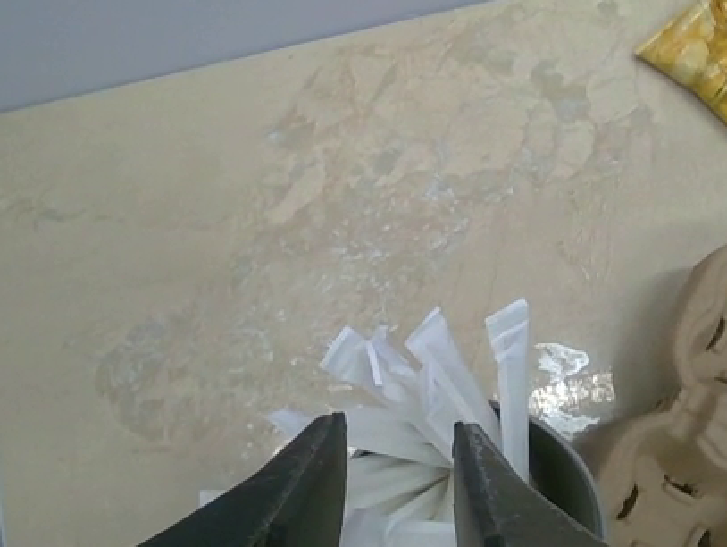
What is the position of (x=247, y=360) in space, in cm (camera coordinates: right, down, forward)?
(-7.1, 5.4, 43.8)

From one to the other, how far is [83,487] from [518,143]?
0.345 meters

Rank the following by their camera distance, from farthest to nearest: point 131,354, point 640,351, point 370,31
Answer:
point 370,31 → point 131,354 → point 640,351

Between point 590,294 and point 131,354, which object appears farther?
point 131,354

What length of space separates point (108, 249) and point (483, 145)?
0.250 meters

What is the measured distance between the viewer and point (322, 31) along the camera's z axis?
479mm

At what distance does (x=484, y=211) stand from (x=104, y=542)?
307 mm

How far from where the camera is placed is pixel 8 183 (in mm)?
486

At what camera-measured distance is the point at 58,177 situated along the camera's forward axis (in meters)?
0.482

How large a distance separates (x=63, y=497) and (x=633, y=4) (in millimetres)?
482

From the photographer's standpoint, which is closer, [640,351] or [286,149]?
[640,351]

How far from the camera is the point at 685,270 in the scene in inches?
16.38

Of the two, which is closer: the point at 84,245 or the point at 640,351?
the point at 640,351

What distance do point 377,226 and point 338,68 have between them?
112 mm

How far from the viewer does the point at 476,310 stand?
427 millimetres

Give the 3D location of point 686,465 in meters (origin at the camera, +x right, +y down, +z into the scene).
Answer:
(0.169, 0.100, 0.343)

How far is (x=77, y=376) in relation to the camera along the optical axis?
1.475 ft

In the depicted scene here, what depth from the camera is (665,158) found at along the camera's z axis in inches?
17.07

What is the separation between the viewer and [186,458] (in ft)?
1.407

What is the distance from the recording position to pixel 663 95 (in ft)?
1.453

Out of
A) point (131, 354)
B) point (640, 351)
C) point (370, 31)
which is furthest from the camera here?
point (370, 31)

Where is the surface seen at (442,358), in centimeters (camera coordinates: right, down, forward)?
(2.4, 2.6, 21.1)

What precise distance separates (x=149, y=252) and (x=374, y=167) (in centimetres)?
15.4
